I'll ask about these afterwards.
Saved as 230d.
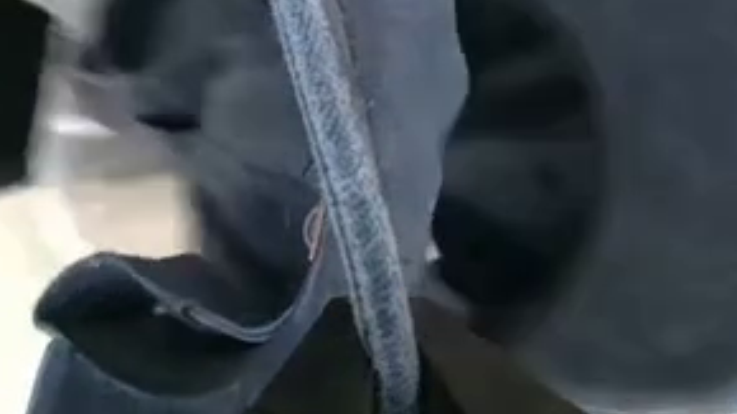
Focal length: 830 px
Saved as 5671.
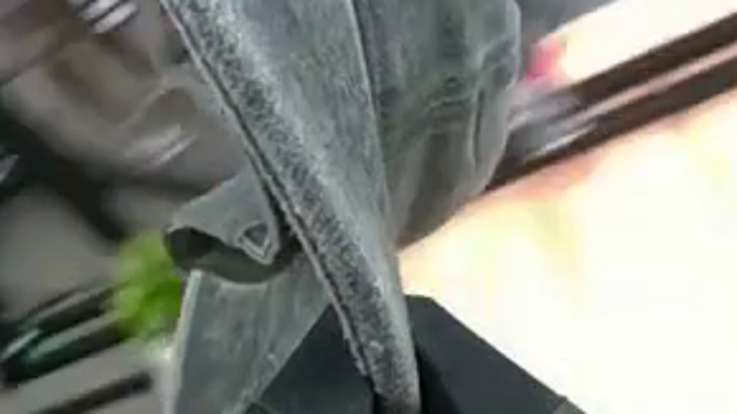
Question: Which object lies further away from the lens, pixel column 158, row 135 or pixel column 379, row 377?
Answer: pixel column 158, row 135

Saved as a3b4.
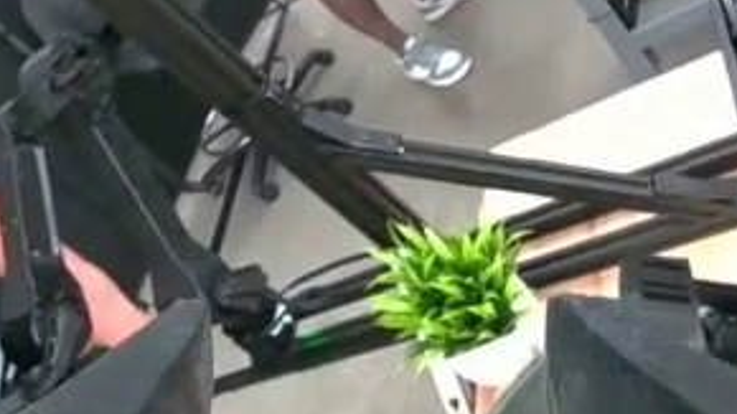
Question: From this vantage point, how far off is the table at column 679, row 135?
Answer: 72.2 centimeters

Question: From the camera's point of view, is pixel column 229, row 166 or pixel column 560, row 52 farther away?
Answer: pixel column 229, row 166

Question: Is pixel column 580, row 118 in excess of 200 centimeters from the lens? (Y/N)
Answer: N

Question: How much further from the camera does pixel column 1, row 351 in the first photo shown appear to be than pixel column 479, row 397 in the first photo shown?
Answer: 200.3 centimeters

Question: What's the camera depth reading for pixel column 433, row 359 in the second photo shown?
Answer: 8.5 centimeters

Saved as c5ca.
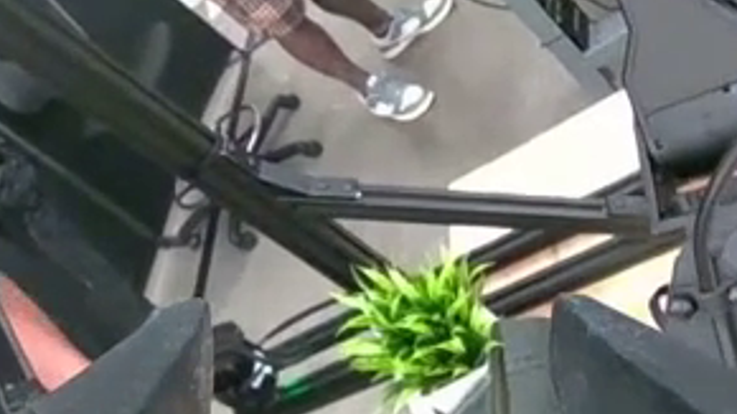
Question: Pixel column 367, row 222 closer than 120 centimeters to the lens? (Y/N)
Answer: Y

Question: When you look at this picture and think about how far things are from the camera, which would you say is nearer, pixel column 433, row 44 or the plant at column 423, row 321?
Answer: the plant at column 423, row 321

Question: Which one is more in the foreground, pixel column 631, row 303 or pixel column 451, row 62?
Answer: pixel column 631, row 303

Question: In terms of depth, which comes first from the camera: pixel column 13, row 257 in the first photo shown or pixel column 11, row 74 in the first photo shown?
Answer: pixel column 11, row 74 in the first photo shown

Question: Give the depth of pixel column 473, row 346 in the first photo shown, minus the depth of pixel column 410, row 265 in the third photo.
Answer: -52.4 centimeters

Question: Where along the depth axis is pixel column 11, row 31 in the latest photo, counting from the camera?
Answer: 51.5 centimeters

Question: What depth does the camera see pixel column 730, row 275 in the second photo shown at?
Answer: 66.4 centimeters

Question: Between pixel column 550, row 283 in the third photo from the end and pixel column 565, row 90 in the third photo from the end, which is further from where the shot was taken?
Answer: pixel column 565, row 90 in the third photo from the end

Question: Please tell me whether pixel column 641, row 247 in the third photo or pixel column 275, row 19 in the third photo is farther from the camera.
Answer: pixel column 275, row 19 in the third photo

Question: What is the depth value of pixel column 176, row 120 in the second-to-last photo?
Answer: 325.4 centimeters

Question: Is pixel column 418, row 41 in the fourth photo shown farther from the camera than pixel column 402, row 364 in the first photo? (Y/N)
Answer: Y

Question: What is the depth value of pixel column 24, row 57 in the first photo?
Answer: 78.6 centimeters

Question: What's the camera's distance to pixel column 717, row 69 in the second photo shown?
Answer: 78.4 centimeters

